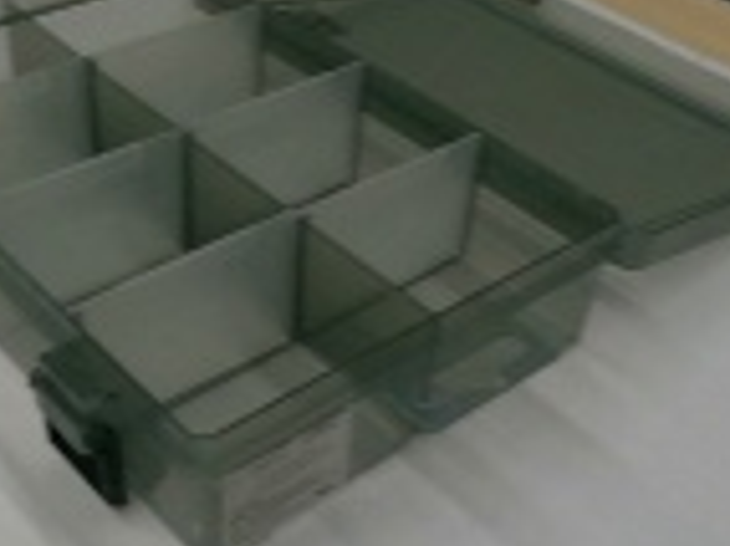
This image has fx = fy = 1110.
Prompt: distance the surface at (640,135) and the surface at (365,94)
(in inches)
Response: around 4.2 inches

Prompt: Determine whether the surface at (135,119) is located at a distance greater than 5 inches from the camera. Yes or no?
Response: yes

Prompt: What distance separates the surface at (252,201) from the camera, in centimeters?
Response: around 28.3 centimeters

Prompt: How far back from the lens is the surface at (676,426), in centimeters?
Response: around 28.1 centimeters

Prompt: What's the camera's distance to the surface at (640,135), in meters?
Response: around 0.388 meters

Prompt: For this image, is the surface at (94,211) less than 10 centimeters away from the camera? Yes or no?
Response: no

